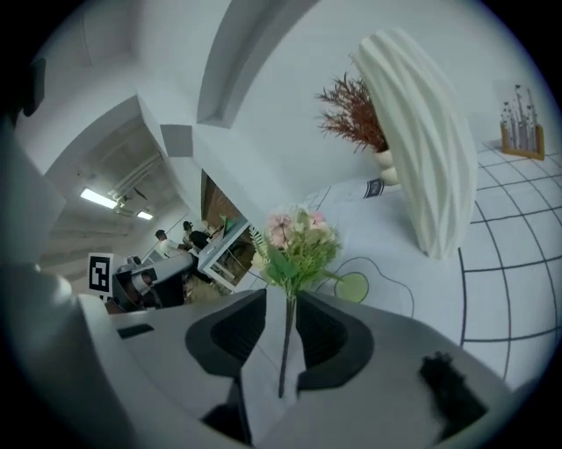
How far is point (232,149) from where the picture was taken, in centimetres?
That's 72.0 cm.

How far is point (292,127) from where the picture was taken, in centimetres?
That's 50.3 cm.

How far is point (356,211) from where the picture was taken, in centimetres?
That's 26.4 cm.

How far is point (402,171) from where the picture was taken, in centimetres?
That's 8.5 cm.

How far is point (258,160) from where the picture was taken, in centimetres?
That's 78.7 cm.

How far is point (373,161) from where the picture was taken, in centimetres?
That's 41.0 cm.

